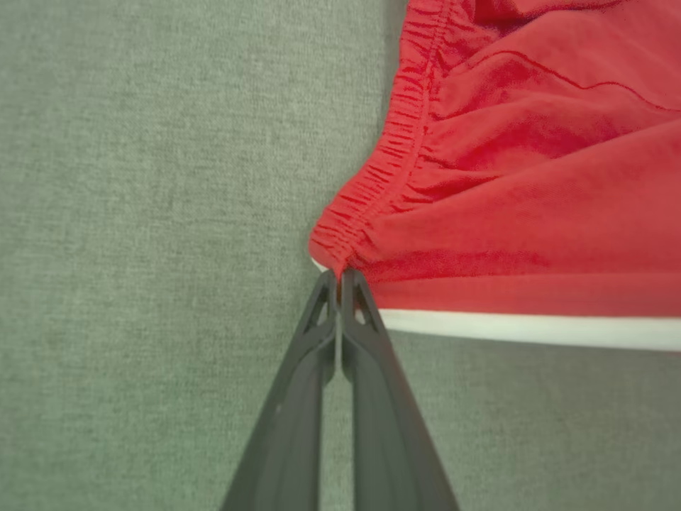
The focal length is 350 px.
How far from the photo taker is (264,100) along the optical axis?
0.140 meters

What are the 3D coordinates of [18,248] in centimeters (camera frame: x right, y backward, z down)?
(-10.6, -10.7, -0.3)

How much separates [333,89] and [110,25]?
0.308 ft

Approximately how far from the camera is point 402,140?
0.472 feet

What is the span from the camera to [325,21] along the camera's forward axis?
0.522 ft

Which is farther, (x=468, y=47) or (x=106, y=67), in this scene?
(x=468, y=47)

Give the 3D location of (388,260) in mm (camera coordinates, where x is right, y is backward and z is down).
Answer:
(18, -126, 2)

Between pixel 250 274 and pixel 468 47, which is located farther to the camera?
pixel 468 47

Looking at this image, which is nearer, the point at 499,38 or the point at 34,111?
the point at 34,111

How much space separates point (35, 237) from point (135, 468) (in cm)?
8.2

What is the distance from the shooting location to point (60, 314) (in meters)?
0.106

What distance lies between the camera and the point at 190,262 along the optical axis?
0.389 ft

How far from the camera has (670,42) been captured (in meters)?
0.186

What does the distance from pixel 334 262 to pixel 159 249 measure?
61mm

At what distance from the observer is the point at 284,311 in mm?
121

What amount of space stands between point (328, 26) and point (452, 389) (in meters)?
0.166

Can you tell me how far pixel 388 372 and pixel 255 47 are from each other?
14.3cm

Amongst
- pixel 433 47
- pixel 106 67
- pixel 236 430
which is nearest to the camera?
pixel 236 430

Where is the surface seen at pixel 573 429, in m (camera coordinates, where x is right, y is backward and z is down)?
(0.096, -0.136, 0.071)

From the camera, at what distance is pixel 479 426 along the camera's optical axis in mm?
128

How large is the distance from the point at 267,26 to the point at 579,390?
0.674 feet

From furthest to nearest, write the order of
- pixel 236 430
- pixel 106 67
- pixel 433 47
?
pixel 433 47 > pixel 106 67 > pixel 236 430

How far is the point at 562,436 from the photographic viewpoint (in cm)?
13.4
